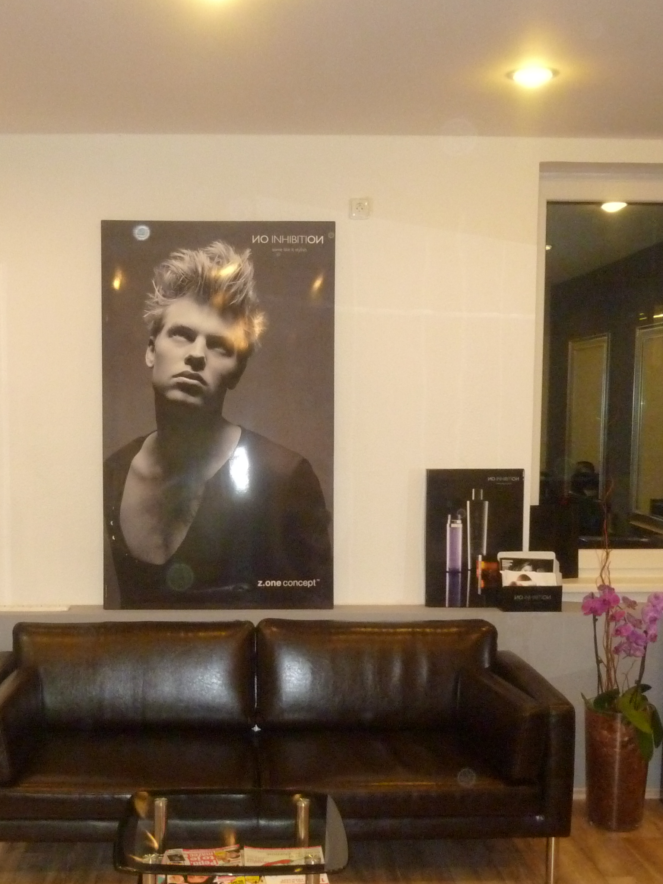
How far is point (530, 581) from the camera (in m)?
4.260
